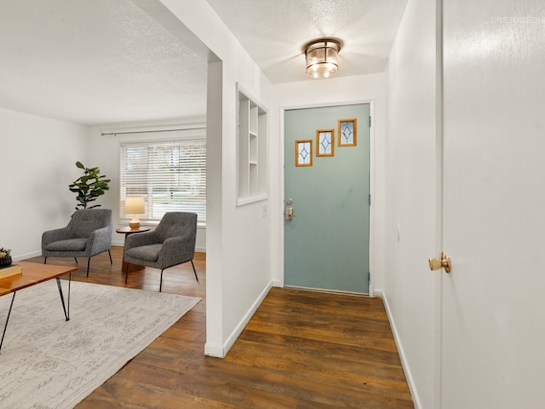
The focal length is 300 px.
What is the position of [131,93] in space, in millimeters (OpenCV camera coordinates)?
(-1851, -1456, 3838)

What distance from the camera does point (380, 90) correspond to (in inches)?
123

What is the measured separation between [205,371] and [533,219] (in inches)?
75.7

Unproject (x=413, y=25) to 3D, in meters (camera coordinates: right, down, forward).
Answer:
(0.82, -1.05, 1.79)

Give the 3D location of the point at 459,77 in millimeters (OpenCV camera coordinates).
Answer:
(636, -436, 1052)

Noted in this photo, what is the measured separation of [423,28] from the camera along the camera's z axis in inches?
60.7

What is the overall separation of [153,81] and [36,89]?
152cm

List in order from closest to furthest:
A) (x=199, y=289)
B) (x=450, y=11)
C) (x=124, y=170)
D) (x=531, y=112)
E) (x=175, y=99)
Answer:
(x=531, y=112)
(x=450, y=11)
(x=199, y=289)
(x=175, y=99)
(x=124, y=170)

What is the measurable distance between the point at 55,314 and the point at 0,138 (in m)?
3.43

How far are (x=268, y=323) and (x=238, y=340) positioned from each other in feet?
1.24

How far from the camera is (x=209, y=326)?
2.11 m

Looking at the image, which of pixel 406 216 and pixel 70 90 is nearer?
pixel 406 216

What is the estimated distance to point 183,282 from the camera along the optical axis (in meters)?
3.75

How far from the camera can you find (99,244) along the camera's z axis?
4.06 meters

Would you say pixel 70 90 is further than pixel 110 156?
No

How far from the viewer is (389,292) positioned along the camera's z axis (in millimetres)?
2777

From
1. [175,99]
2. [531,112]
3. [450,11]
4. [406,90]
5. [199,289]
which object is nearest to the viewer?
[531,112]

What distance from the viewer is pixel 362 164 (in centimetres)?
321

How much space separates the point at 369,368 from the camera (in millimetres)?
1991

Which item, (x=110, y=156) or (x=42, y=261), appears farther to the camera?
(x=110, y=156)

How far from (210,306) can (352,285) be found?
1779 mm

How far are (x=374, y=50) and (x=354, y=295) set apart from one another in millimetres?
2404

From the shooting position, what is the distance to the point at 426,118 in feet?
4.81
